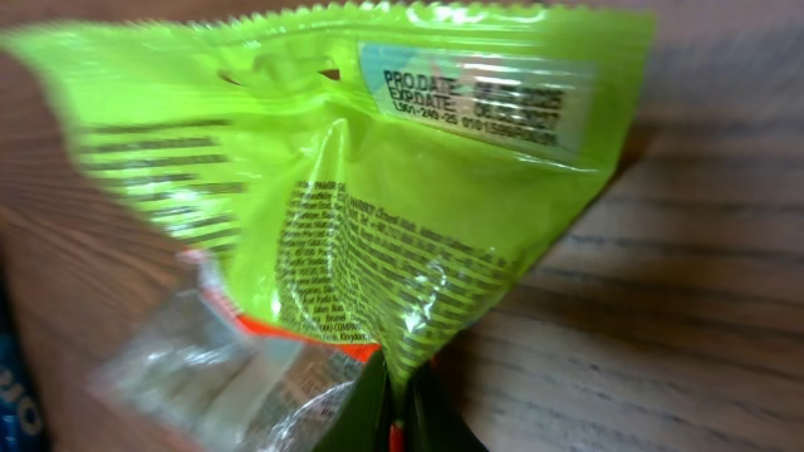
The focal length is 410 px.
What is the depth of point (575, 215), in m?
0.102
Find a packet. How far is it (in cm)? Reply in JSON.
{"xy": [367, 145], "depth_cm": 12.9}
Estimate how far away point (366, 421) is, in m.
0.063
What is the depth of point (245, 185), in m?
0.158
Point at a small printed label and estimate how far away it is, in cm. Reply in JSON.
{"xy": [504, 99], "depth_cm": 10.6}
